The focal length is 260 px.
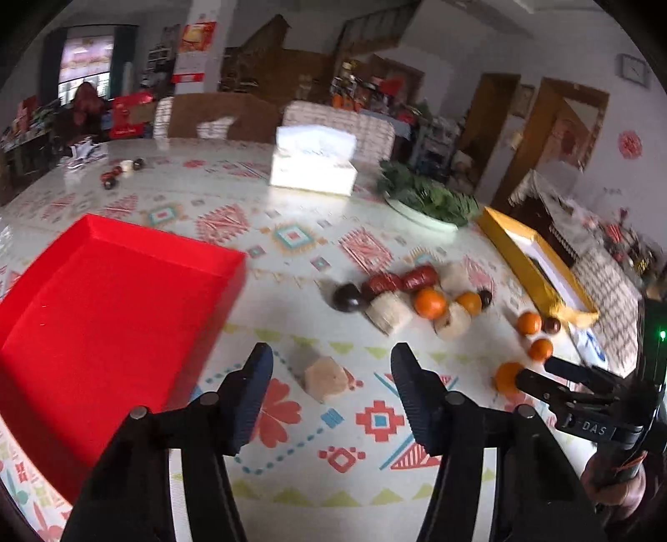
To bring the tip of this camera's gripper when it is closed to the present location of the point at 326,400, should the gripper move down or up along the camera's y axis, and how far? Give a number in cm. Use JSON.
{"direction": "down", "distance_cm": 4.8}

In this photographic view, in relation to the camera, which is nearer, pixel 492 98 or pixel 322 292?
pixel 322 292

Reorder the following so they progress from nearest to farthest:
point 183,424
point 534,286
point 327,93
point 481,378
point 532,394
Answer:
point 183,424 < point 532,394 < point 481,378 < point 534,286 < point 327,93

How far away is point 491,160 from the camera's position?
244.9 centimetres

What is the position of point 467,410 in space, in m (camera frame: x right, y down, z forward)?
(0.043, 0.041, 0.066)

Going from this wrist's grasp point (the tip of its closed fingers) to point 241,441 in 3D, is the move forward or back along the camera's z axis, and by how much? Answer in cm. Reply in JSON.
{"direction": "back", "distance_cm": 6.3}

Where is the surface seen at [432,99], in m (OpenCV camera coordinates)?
(1.833, -3.321, 3.568)

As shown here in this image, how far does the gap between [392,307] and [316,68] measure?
4.12 m

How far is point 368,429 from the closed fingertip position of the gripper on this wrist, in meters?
0.08

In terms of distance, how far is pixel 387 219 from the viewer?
0.40 m

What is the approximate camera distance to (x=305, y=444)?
13.9 cm

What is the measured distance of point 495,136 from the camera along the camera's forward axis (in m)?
2.34

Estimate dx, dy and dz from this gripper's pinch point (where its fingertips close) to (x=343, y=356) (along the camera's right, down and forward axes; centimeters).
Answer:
(0.9, 2.5, 6.7)

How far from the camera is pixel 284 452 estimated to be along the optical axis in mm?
132

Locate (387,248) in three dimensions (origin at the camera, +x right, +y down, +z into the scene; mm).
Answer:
(73, -43, 333)

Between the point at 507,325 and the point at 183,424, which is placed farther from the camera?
the point at 507,325

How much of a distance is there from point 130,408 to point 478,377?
0.29 m

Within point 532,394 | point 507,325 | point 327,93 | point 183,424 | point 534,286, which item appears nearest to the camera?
point 183,424

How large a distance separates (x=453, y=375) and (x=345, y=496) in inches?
5.60

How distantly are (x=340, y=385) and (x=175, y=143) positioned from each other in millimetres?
699

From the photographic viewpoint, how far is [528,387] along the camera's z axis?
15.1 centimetres

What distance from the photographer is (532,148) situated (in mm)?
1796

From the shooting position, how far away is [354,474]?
5.10 inches

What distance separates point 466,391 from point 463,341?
6.2 centimetres

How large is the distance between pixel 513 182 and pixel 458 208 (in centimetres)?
253.6

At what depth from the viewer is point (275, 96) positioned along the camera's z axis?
2836mm

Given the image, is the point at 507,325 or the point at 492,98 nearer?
the point at 507,325
